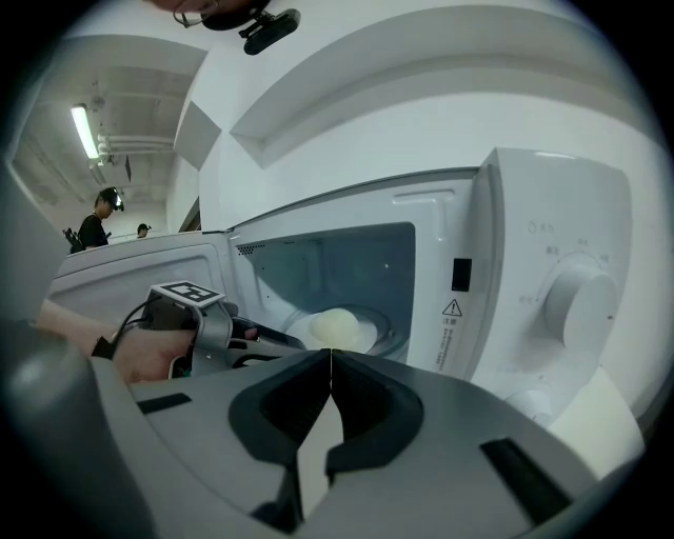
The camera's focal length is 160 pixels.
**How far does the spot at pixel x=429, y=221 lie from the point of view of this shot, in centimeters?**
Roughly 8.9 cm from the viewpoint.

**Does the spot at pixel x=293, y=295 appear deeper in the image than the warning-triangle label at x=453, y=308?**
yes

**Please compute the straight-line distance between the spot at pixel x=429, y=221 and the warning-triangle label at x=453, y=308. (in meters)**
Estimated: 0.059 m.

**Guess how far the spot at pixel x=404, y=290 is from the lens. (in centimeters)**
The camera is 33.3 cm from the spot at pixel x=404, y=290.

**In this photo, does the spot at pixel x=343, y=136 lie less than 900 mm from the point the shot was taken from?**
yes

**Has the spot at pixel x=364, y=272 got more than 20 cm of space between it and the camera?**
yes

